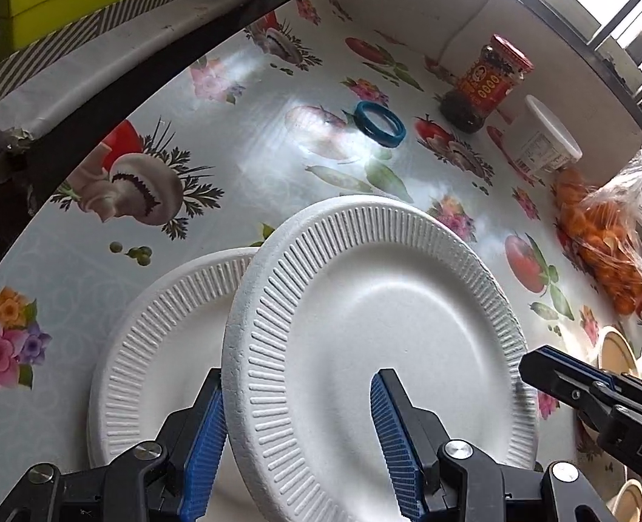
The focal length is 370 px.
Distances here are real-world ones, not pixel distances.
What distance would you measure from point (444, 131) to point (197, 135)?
0.306m

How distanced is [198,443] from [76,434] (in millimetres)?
106

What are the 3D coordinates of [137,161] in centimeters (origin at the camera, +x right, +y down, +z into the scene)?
(-11.9, -6.7, 21.8)

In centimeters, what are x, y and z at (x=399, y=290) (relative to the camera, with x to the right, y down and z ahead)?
(3.6, 1.3, 17.0)

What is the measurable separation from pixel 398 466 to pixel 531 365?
0.415 ft

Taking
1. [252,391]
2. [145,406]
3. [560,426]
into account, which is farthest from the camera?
[560,426]

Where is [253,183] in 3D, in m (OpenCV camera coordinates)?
(-0.046, -0.054, 0.252)

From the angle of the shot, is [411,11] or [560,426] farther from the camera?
[411,11]

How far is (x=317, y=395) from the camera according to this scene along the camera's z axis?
0.126 m

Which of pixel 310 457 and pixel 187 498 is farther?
pixel 310 457

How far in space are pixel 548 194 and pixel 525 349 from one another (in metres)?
0.432

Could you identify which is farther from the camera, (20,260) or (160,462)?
(20,260)

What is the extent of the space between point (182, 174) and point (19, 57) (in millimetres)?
185

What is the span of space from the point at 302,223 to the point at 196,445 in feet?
0.288

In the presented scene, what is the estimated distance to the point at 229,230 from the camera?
0.737 feet

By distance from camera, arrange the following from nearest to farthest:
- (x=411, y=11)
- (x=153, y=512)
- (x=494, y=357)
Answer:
(x=153, y=512), (x=494, y=357), (x=411, y=11)

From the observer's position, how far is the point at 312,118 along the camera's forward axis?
0.320 m

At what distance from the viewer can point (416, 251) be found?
17.6cm

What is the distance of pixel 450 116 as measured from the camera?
0.451 metres

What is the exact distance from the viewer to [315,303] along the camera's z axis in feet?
0.458

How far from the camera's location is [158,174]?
0.731 feet

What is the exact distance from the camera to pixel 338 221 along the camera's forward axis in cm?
15.0

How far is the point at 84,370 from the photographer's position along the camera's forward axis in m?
0.149
